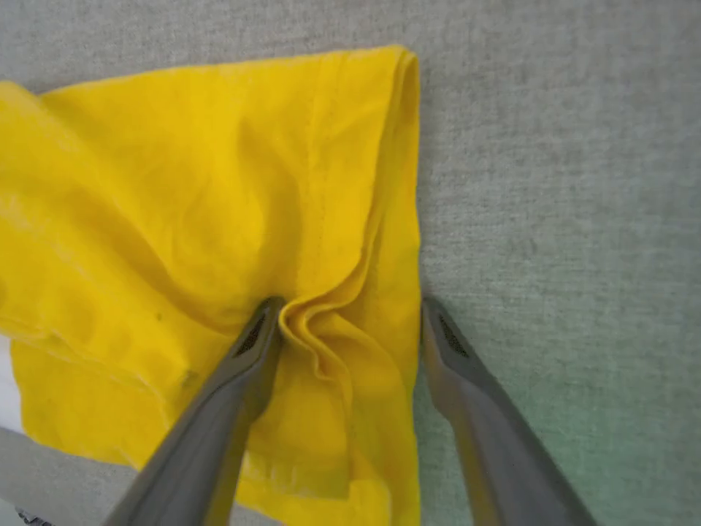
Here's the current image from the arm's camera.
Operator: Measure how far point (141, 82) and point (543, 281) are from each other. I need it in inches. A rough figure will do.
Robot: Roughly 5 in in a straight line.
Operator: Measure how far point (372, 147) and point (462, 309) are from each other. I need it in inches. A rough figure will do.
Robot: Roughly 2 in in a straight line.
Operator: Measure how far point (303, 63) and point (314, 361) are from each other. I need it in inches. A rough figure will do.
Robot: Roughly 3 in in a straight line.
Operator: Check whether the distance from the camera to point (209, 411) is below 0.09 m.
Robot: Yes
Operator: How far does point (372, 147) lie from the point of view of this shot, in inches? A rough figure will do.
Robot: The camera is 3 in from point (372, 147).
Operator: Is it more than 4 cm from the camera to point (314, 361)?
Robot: Yes
